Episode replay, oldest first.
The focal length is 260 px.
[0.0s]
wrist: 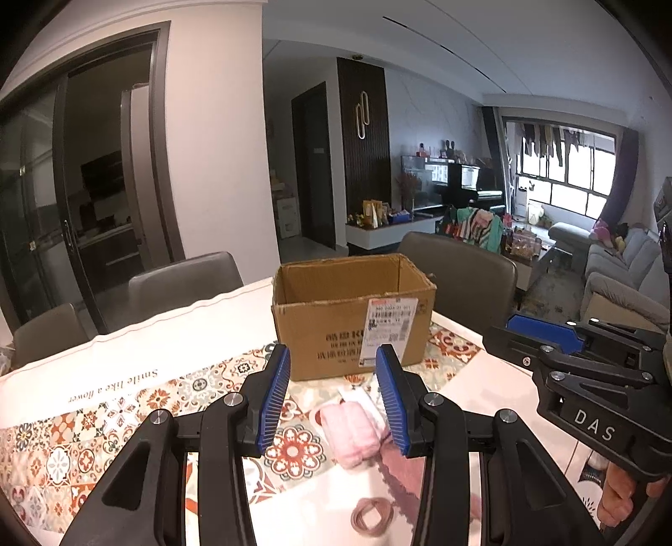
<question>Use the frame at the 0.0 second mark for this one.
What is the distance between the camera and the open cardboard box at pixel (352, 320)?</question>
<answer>~0.4 metres</answer>
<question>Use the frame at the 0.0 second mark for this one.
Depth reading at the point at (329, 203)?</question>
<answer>~3.0 metres</answer>
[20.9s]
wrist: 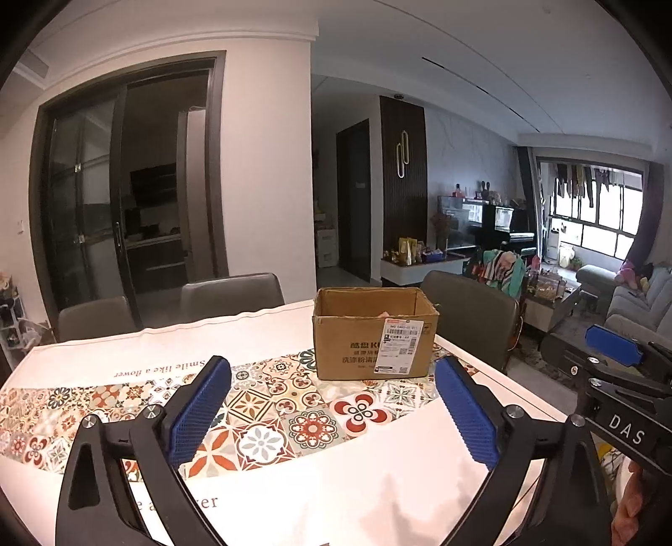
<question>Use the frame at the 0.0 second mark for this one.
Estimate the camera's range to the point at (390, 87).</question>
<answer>~2.4 metres</answer>
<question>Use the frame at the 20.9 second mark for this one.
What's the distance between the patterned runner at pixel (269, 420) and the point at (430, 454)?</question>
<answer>~0.3 metres</answer>
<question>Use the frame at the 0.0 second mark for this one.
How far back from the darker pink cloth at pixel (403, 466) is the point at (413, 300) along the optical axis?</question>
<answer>~0.1 metres</answer>
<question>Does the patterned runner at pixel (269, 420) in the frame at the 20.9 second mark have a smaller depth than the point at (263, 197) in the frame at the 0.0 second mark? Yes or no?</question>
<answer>yes</answer>
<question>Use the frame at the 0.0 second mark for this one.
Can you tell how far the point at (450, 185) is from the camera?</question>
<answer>~3.4 metres</answer>
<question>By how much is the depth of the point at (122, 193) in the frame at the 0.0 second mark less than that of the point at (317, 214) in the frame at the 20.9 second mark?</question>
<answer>1.6 metres</answer>
